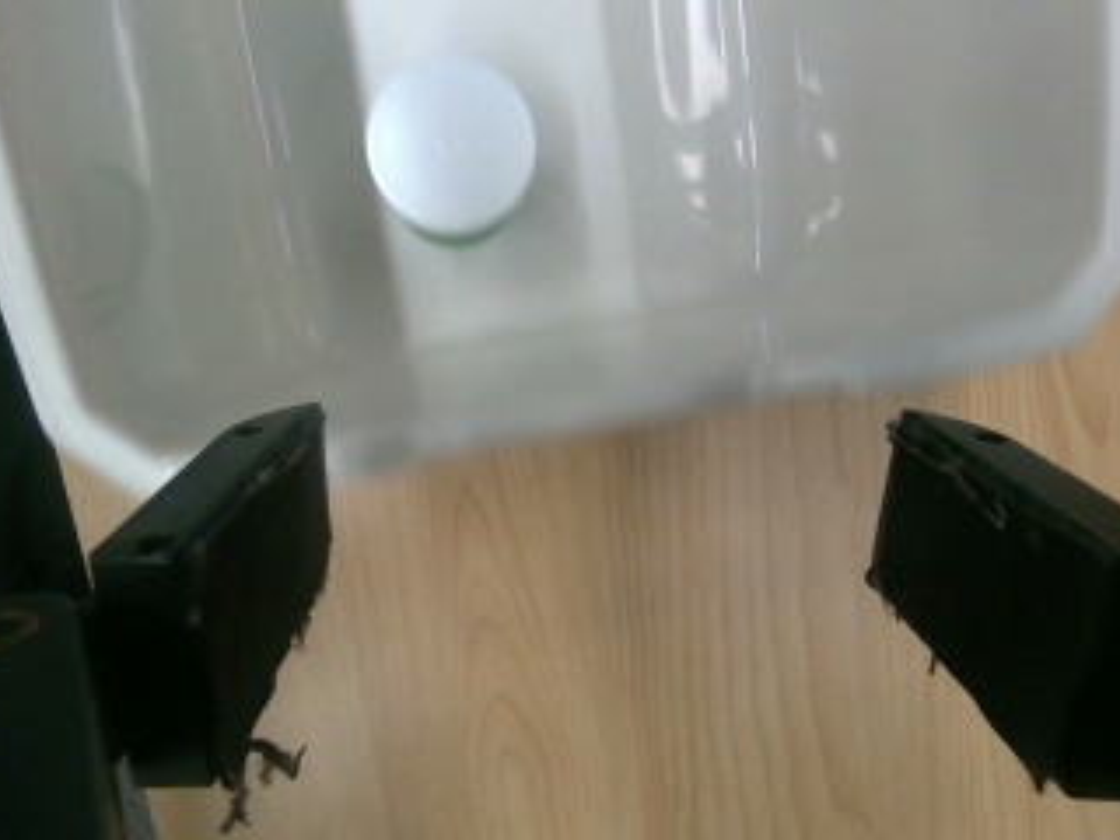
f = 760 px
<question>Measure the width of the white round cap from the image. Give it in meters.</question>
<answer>0.038m.</answer>
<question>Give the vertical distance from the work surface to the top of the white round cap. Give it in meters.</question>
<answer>0.062m.</answer>
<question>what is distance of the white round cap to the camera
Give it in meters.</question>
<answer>0.175m.</answer>
